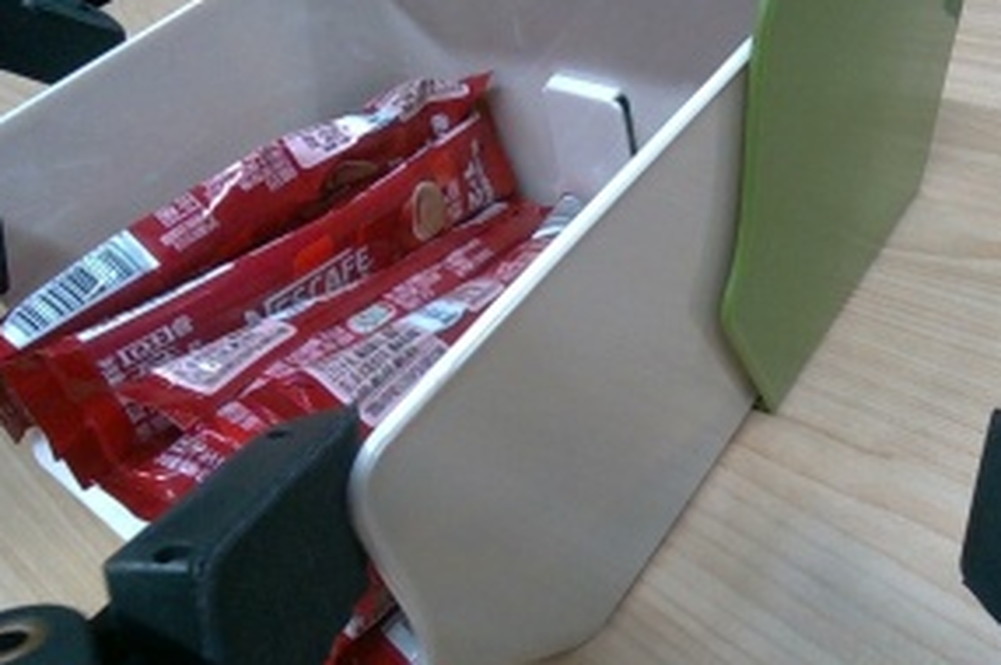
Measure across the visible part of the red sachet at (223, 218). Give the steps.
Real size ≈ 1.6 cm
Edges: (205, 185), (240, 249)
Apparent size = √((240 − 205)² + (249 − 185)²) = 73 px
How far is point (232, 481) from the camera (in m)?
0.074
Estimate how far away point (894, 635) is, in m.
0.179
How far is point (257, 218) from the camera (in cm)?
18.5
